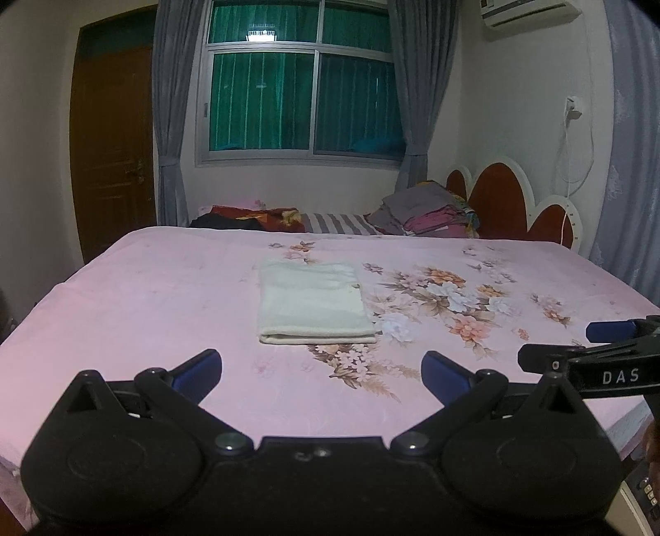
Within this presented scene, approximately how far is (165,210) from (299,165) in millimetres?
985

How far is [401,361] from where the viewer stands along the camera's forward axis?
1.044 ft

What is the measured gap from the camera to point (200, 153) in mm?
1897

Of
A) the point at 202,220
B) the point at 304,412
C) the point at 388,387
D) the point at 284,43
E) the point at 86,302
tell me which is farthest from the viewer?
the point at 284,43

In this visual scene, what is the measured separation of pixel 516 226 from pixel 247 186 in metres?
1.750

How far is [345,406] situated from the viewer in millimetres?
255

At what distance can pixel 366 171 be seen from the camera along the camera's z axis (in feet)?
6.955

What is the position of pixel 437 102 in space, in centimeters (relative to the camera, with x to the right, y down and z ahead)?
(84.1, -130.9, 188.4)

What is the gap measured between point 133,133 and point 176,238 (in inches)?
64.32

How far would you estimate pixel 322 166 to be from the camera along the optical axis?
206.9 cm

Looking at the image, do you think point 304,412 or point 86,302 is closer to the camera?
point 304,412

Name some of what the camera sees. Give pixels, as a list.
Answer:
- window [303,97]

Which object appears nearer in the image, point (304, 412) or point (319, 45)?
point (304, 412)

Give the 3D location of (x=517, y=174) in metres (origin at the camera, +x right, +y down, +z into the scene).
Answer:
(1.072, -0.581, 1.372)

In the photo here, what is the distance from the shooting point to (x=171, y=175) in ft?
5.861

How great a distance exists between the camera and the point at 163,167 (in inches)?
68.87

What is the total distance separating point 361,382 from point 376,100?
7.272ft

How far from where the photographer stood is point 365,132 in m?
2.044
